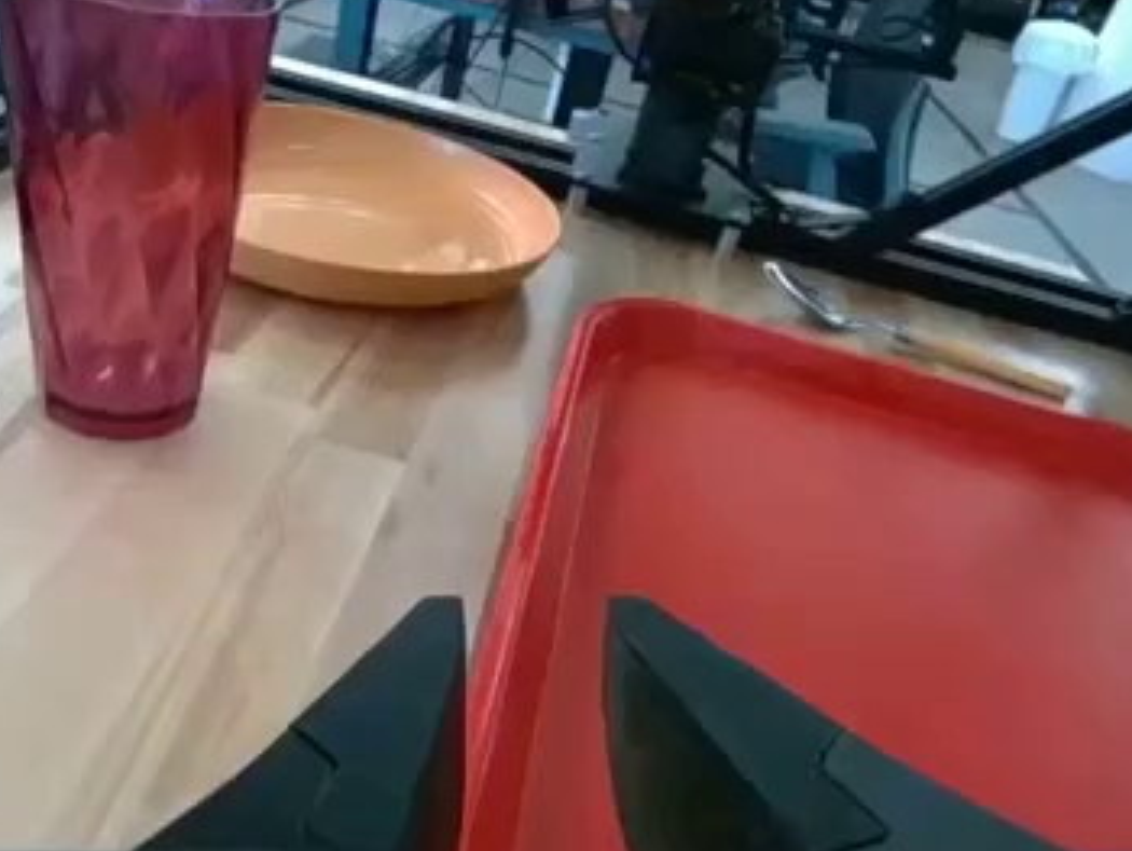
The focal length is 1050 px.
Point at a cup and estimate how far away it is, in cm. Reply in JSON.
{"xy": [137, 33], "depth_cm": 31.1}
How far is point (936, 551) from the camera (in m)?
0.448
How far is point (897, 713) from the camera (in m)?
0.355
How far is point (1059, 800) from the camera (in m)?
0.335
